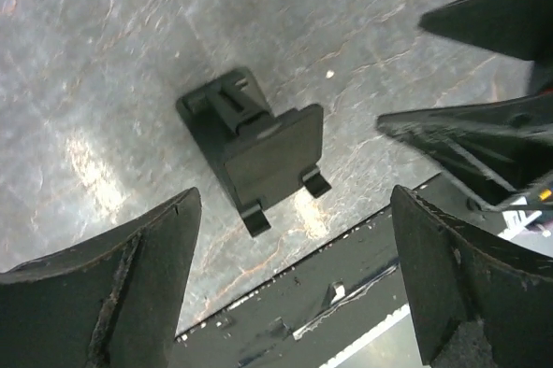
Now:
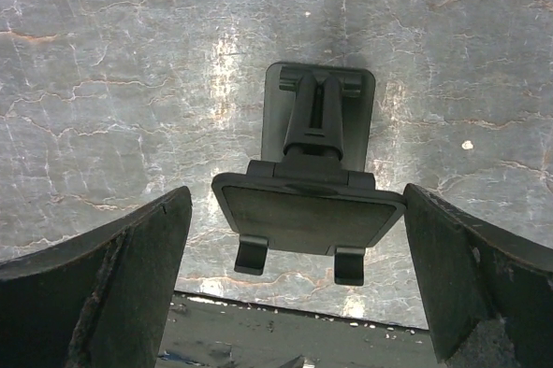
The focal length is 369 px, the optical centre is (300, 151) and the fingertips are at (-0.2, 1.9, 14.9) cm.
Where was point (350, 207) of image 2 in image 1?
[296, 128]
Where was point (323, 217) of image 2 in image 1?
[286, 147]
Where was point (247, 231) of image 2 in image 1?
[245, 202]
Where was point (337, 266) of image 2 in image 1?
[310, 189]
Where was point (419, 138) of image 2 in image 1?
[300, 88]
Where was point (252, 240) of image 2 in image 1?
[249, 212]
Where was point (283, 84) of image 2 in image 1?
[197, 106]
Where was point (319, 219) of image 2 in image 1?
[284, 150]
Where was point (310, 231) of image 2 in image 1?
[283, 167]
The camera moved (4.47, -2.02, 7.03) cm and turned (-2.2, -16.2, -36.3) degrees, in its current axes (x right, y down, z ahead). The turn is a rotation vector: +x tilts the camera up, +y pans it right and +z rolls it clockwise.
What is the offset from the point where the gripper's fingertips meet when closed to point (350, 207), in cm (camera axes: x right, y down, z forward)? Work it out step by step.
Match in image 1: (296, 128)
Lens distortion: small
With the camera's turn undone = (296, 128) rotated by (2.2, 16.2, 36.3) degrees = (416, 149)
Disparity in x = 416 - 350 = 66 px
Pixels from centre = 416 - 300 = 116 px
Depth = (focal length * move right - pixels from centre * move ahead) / disparity = (369 * 4.47 - 116 * 7.03) / 66 = (1649.43 - 815.48) / 66 = 833.95 / 66 = 12.6 cm
Right of the camera = (x - centre x) * depth / focal length = (350 - 300) * 12.6 / 369 = 1.7 cm
Down from the camera = (y - centre y) * depth / focal length = (207 - 151) * 12.6 / 369 = 1.9 cm
Offset = (right, down, depth) - fingertips = (1.7, 1.9, 12.6) - (-0.2, 1.9, 14.9) = (1.9, 0.0, -2.3) cm
Is that point where the fingertips would close? maybe
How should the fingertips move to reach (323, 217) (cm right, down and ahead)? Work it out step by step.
Match in image 1: (286, 147)
Lens distortion: small
With the camera's turn undone = (286, 147) rotated by (2.2, 16.2, 36.3) degrees = (395, 158)
Disparity in x = 395 - 323 = 72 px
Pixels from centre = 395 - 300 = 95 px
Depth = (focal length * move right - pixels from centre * move ahead) / disparity = (369 * 4.47 - 95 * 7.03) / 72 = (1649.43 - 667.85) / 72 = 981.58 / 72 = 13.6 cm
Right of the camera = (x - centre x) * depth / focal length = (323 - 300) * 13.6 / 369 = 0.8 cm
Down from the camera = (y - centre y) * depth / focal length = (217 - 151) * 13.6 / 369 = 2.4 cm
Offset = (right, down, depth) - fingertips = (0.8, 2.4, 13.6) - (-0.2, 1.9, 14.9) = (1.0, 0.5, -1.3) cm
Is that point where the fingertips would close? yes
